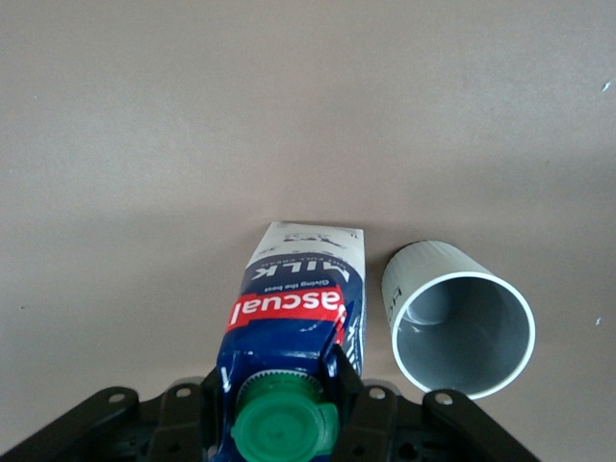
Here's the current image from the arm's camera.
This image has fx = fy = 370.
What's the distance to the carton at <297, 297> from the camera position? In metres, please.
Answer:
roughly 0.155 metres
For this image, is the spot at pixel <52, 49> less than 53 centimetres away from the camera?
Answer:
yes
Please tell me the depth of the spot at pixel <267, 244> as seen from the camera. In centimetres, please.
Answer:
roughly 23.7 centimetres
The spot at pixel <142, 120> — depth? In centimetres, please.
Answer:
roughly 30.7 centimetres
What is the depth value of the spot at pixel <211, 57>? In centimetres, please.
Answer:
roughly 29.1 centimetres
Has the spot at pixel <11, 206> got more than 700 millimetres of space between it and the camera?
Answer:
no
